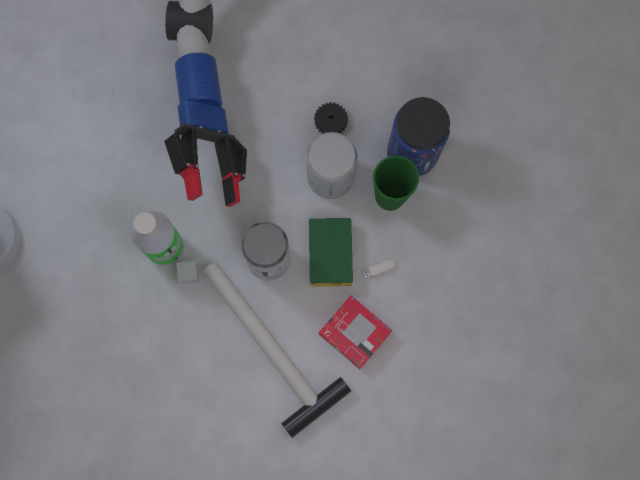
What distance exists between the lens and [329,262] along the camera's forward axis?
1330mm

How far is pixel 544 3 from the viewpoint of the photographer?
145.5 centimetres

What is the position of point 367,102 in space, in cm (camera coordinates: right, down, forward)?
(7.5, -21.8, 141.9)

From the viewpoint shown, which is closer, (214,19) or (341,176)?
(341,176)

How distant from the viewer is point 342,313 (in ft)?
4.341

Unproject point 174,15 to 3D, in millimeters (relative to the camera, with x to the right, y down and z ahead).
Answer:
(-218, -337, 1342)

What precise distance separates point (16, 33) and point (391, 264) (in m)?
0.707

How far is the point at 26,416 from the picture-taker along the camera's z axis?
4.325 ft

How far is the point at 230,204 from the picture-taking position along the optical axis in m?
1.306

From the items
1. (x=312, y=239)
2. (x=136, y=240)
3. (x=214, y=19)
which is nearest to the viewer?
(x=136, y=240)

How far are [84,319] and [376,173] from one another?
0.490 meters

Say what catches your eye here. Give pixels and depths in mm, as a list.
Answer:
- jar (420,133): 1256 mm
- gear (331,113): 1400 mm

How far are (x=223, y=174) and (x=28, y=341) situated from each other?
38.6cm

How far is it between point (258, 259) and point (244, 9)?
453 mm

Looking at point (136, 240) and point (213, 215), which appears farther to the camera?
point (213, 215)

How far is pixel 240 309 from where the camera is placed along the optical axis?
132.6 centimetres

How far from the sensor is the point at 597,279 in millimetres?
1363

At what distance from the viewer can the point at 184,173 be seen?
1262 mm
